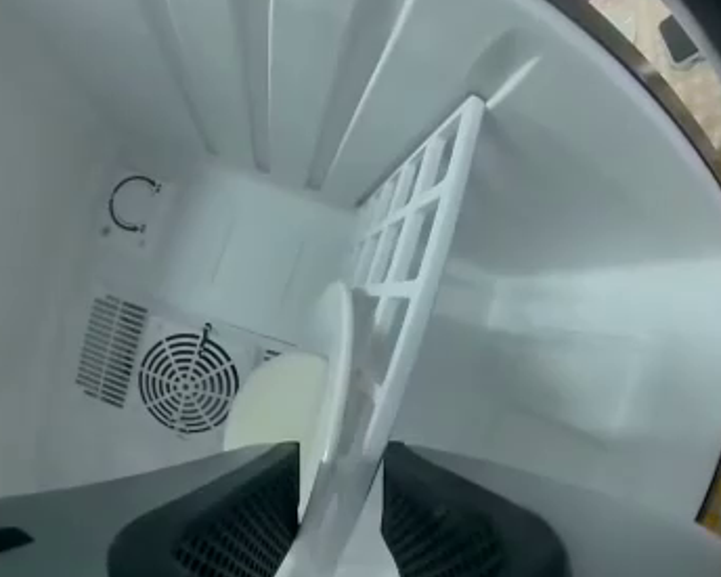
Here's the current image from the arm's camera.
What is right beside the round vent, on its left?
A vent with straight slats

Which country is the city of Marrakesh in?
Morocco

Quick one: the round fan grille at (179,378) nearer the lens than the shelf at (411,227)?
No

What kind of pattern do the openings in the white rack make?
A grid

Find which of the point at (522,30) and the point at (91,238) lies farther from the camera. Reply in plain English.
I'd go with the point at (91,238).

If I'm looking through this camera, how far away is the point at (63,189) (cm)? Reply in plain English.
The point at (63,189) sits about 16.9 centimetres away.

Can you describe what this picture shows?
A gripper with dark ridged fingers is at a white slatted rack inside a white, fridge-like compartment with vents on its back wall.

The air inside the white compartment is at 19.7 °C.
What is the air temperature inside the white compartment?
The air inside the white compartment is at 19.7 °C.

